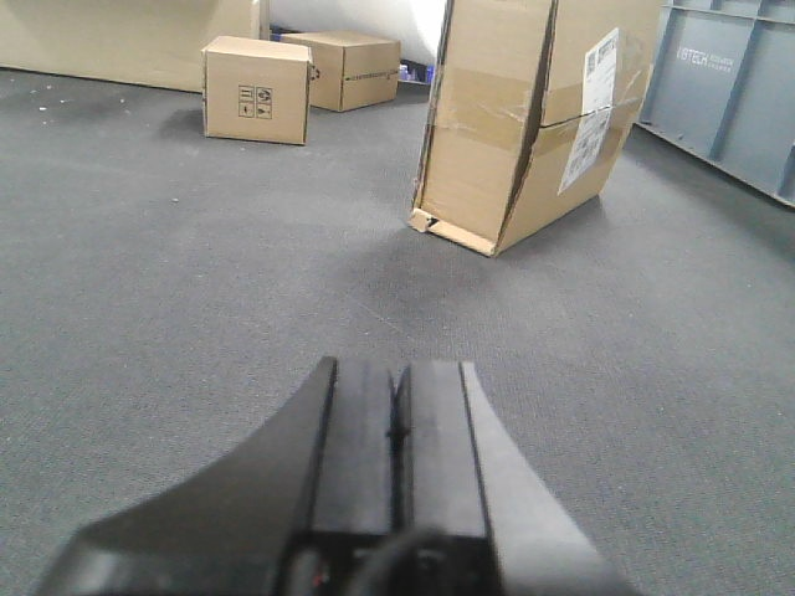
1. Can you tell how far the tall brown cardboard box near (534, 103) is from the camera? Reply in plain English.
About 45.8 centimeters from the camera.
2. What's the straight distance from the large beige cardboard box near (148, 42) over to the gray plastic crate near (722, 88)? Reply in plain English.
Around 82.4 centimeters, point to point.
